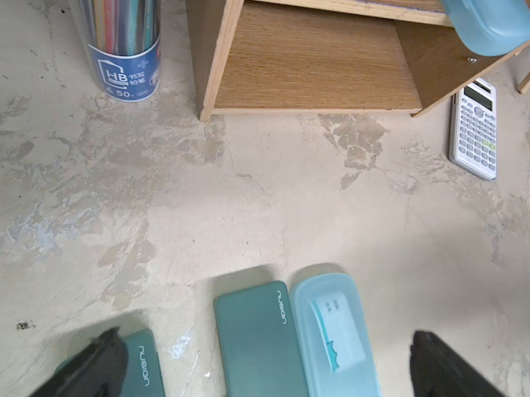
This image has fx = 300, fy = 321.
Wrist camera up/down from the gripper axis toward the green cases at (263, 374): down
fingertip advance needed to reach the green cases at (263, 374) (millimeters): 93
fingertip-to-green cases at (263, 374) lateral offset (millimeters; positive means left): 7
